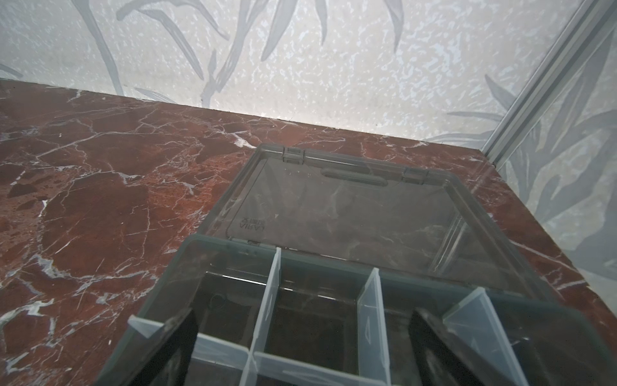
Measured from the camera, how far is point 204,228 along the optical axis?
22.7 cm

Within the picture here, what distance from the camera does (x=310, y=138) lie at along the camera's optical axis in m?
0.396

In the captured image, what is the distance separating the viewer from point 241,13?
379 millimetres

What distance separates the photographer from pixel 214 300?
181mm

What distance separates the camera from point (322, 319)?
0.177m

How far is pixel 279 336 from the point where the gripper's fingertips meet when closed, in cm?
8.8

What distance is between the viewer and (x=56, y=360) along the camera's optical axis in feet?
0.498

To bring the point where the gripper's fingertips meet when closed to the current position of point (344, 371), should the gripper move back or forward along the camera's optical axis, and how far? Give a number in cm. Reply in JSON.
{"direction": "forward", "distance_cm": 5.9}

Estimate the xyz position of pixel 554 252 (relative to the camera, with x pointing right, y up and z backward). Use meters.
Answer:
(0.295, -0.063, -0.252)

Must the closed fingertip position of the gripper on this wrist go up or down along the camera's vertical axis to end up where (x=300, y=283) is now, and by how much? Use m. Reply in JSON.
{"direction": "down", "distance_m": 0.021}

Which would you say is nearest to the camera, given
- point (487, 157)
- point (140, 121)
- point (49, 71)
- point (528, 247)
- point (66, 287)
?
point (66, 287)

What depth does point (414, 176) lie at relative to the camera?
0.331 m

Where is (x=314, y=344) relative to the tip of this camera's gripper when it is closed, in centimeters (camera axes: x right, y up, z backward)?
(0.9, -5.6, -6.9)

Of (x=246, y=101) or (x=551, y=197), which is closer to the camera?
(x=551, y=197)

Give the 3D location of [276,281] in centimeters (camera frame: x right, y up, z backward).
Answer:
(-1.9, -6.2, -16.6)

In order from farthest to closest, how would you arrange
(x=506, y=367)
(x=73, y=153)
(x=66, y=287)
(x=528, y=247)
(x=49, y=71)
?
(x=49, y=71)
(x=73, y=153)
(x=528, y=247)
(x=66, y=287)
(x=506, y=367)

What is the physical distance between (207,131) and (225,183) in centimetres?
14.1

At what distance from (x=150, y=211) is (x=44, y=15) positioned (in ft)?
1.663

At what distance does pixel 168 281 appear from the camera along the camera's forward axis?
15.3 cm

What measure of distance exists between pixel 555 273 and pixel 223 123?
19.74 inches

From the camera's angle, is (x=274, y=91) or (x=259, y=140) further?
(x=274, y=91)

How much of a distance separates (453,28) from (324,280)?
0.426 m

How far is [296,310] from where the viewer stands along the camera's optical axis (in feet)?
0.589

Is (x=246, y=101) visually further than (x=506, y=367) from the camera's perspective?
Yes

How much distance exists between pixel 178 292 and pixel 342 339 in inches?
5.13

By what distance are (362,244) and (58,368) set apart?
0.260 m

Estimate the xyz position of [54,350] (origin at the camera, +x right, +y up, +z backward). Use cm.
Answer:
(-17.8, -10.5, -15.5)
